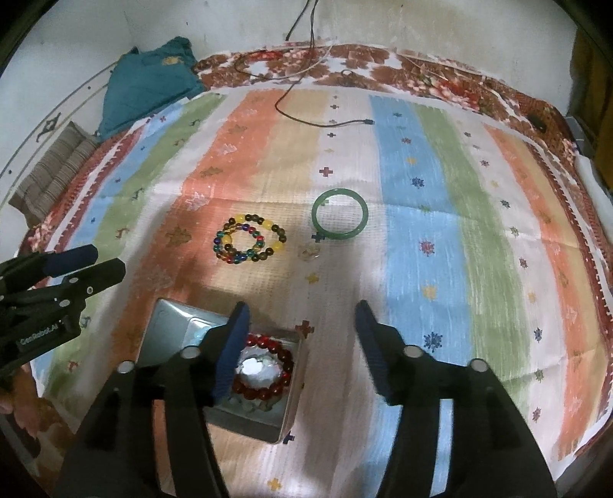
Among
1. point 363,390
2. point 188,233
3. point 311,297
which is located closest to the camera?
point 363,390

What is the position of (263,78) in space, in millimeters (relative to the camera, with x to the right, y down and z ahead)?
(-131, -536, 581)

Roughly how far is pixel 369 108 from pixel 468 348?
1.645 feet

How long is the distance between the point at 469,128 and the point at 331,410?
0.654 m

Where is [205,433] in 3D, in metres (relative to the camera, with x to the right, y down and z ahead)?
(-0.026, 0.046, 0.043)

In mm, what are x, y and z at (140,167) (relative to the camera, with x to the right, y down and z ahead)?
(-364, -182, 400)

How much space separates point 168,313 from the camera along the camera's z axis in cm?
19.5

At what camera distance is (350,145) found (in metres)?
0.377

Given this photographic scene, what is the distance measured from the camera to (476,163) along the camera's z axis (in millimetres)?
360

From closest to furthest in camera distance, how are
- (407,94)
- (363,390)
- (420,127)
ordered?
1. (363,390)
2. (420,127)
3. (407,94)

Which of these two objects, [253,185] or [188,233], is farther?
[253,185]

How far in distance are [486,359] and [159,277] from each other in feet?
1.361

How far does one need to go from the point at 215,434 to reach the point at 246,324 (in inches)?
6.85

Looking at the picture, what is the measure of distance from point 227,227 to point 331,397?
241mm

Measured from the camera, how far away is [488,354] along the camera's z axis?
195 mm

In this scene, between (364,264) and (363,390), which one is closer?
(363,390)

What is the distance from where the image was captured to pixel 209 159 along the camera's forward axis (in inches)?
15.03

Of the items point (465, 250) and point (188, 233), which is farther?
point (188, 233)

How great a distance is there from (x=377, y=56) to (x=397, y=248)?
2.452 feet

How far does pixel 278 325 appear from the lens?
237 millimetres

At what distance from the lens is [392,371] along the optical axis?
0.224ft

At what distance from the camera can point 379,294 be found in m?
0.245

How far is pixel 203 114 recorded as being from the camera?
48.1 centimetres
